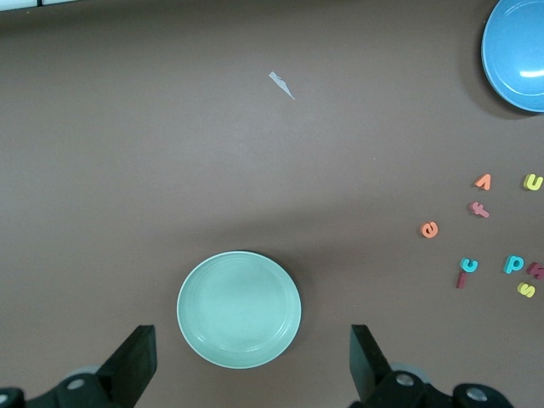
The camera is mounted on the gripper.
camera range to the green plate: 0.54 metres
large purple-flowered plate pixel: not in this picture
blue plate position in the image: 517,51
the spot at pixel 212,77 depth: 0.50 metres
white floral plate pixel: no white floral plate visible
